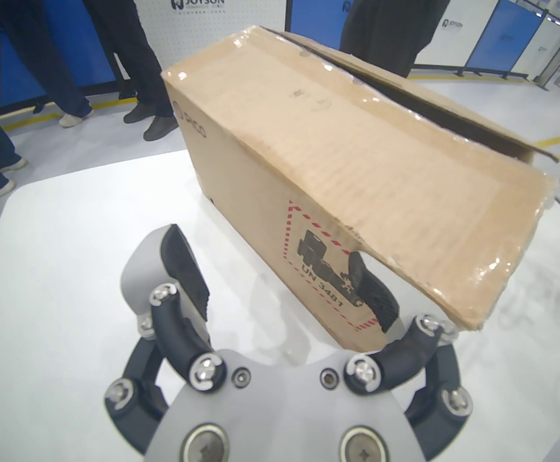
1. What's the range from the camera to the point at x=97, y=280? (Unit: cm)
24.1 centimeters.
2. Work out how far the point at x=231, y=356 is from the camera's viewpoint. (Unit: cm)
6.3 centimeters.
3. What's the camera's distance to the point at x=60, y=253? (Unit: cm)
25.5 centimeters.
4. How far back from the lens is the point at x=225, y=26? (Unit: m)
1.619 meters.
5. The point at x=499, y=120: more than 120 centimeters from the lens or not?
Yes.
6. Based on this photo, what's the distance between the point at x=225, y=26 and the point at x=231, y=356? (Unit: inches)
93.2 inches.
